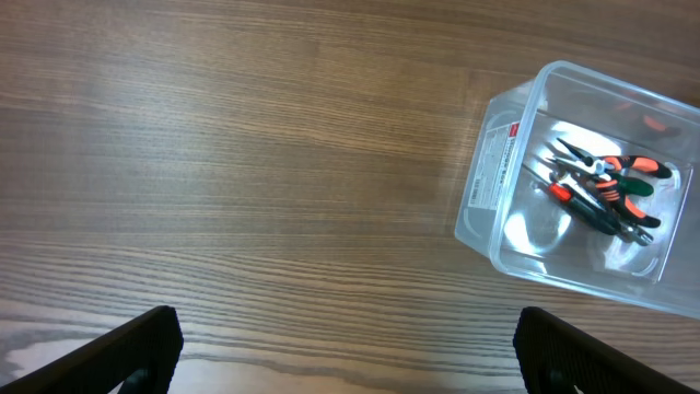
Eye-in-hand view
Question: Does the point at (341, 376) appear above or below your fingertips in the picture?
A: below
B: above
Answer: A

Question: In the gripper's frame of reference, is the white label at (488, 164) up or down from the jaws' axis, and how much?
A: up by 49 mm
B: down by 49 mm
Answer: B

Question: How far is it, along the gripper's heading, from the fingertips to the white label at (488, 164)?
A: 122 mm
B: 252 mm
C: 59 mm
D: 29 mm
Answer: B

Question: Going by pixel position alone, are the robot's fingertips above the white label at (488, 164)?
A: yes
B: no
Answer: B

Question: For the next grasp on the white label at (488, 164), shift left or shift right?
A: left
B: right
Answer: B

